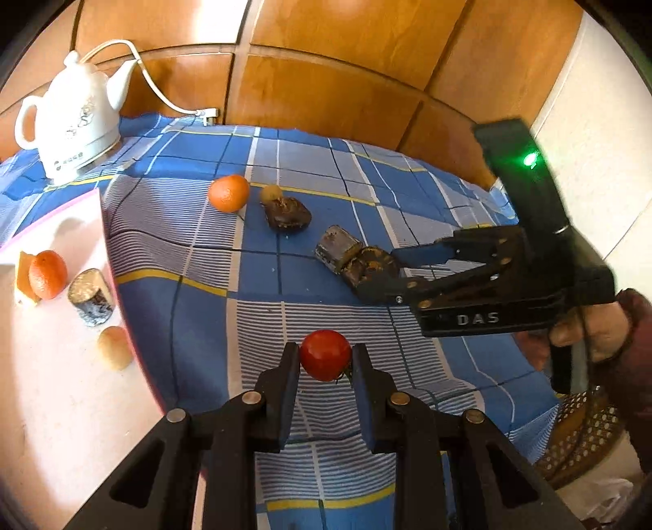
- If I'm looking through this camera, how far away is the pale round fruit at <115, 347>? Use cm.
- 10.5 cm
- Give me the depth of point <380, 496>. Use cm.
- 10.5 cm
- Is the red tomato at <325, 361> farther from the camera than point <307, 174>, or is it the other way around?
- point <307, 174>
- Tell me whether point <463, 217> is closer to the camera than point <495, 213>. (Y/N)
- Y
- What's the depth to point <206, 383>? Use cm.
- 12.3 cm
